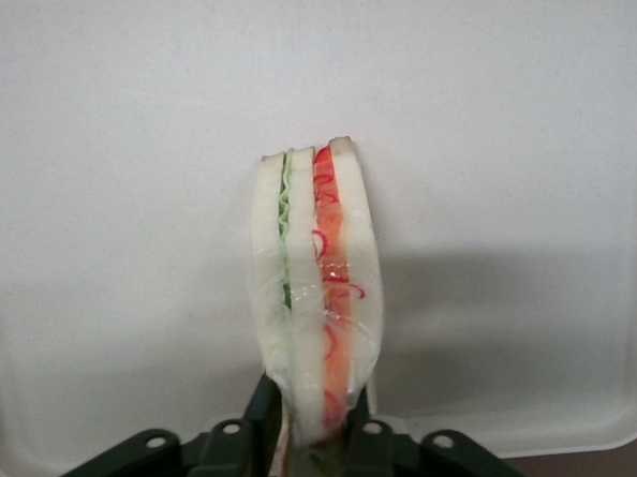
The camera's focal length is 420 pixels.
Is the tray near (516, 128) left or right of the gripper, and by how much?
Should be 97 millimetres to the right.
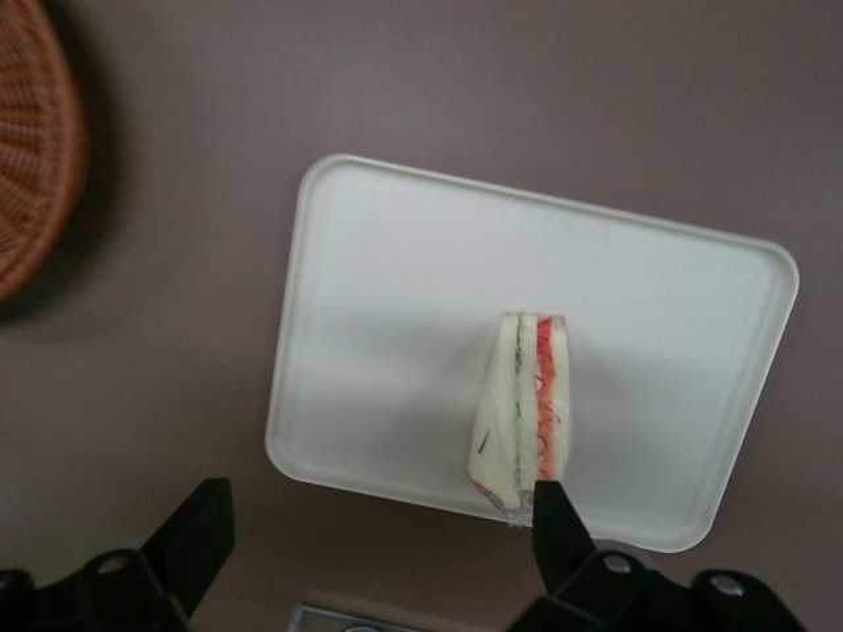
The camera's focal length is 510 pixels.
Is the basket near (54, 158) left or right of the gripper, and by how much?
Should be 227 millimetres to the left.
